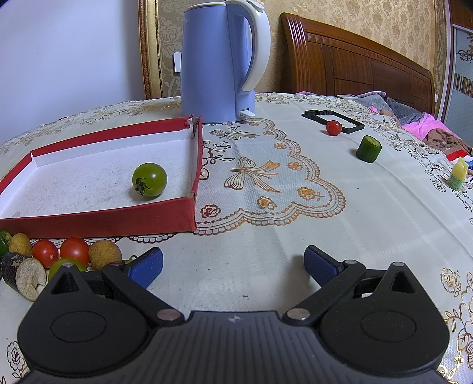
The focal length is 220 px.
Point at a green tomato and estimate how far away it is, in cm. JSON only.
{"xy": [149, 179], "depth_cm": 18.8}
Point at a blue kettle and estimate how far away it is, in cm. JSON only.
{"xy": [217, 62], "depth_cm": 31.4}
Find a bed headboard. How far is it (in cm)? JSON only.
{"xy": [355, 59], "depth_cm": 91.0}
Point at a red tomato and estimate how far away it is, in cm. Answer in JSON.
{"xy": [334, 128], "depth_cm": 33.1}
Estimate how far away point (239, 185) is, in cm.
22.3
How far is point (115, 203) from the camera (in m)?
0.200
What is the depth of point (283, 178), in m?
0.234
